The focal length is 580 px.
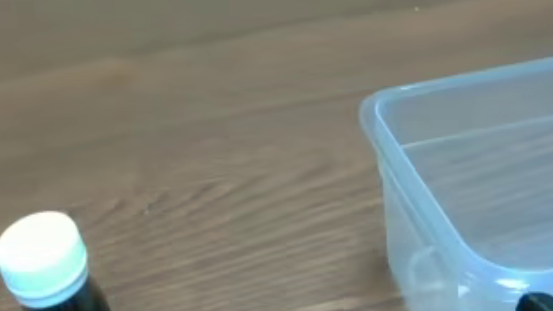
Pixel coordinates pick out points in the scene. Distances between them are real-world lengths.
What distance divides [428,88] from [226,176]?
17.4 centimetres

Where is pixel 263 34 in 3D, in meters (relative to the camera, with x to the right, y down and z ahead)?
(-0.015, -0.128, 0.608)

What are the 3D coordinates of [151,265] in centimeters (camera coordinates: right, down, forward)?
(-7.5, 6.5, 34.8)

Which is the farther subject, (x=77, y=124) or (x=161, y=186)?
(x=77, y=124)

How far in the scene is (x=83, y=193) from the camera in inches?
16.25

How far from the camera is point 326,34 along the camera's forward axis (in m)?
0.592

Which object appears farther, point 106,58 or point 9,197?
point 106,58

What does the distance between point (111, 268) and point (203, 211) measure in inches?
2.72

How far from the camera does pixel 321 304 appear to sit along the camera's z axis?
0.314 m

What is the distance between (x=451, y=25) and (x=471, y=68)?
0.093 m

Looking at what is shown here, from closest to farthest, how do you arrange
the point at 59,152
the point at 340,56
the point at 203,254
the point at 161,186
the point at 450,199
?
the point at 450,199, the point at 203,254, the point at 161,186, the point at 59,152, the point at 340,56

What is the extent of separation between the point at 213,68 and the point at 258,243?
24.8 cm

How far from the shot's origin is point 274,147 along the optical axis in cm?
43.7

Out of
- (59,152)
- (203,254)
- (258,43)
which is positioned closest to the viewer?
(203,254)

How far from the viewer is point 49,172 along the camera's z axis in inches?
17.26

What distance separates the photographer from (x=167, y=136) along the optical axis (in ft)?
1.519

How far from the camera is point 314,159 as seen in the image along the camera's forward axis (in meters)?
0.419

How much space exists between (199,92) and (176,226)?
0.179 meters

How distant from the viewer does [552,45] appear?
52.3cm

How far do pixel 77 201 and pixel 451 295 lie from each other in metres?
0.273

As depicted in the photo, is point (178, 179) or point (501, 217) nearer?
point (501, 217)

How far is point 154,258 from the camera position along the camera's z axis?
35.3 cm

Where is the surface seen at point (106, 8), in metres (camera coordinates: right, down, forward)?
(-0.176, -0.152, 0.579)
